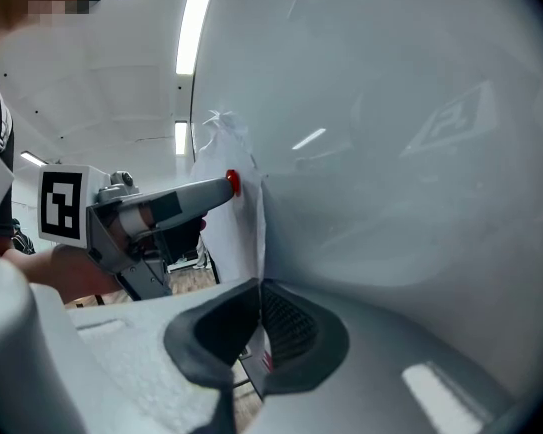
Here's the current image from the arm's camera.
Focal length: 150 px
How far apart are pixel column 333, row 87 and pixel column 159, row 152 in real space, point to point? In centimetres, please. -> Around 477.2 cm
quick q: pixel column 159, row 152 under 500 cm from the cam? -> Yes
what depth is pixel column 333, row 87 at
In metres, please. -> Around 0.046 m
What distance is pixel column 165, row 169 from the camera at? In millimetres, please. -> Around 3477 mm
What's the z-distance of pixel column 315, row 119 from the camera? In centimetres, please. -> Around 5.9 cm
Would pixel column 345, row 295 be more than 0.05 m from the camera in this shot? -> Yes
